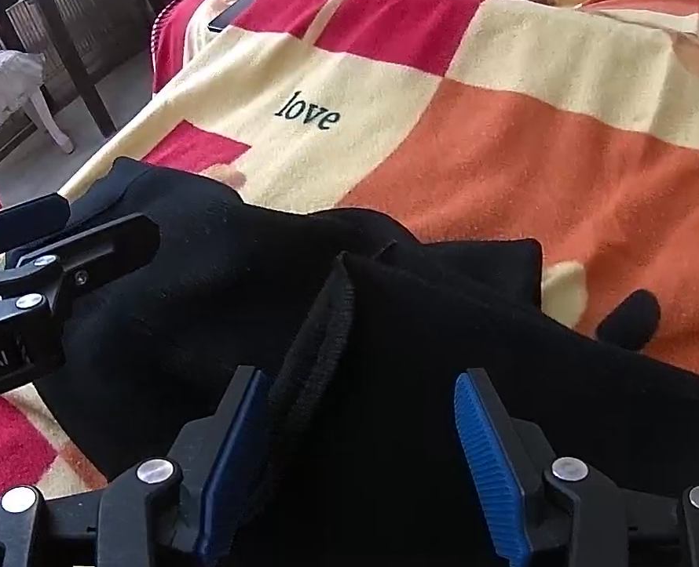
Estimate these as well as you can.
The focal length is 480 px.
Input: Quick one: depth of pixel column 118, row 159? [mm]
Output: 299 millimetres
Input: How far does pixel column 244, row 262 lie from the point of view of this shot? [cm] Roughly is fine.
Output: 18 centimetres
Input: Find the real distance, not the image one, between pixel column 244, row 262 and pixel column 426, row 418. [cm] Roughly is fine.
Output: 9 centimetres
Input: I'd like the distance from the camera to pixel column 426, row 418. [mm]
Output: 129 millimetres
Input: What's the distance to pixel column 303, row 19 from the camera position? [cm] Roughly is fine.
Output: 34 centimetres
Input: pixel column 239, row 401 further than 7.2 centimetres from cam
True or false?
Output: true
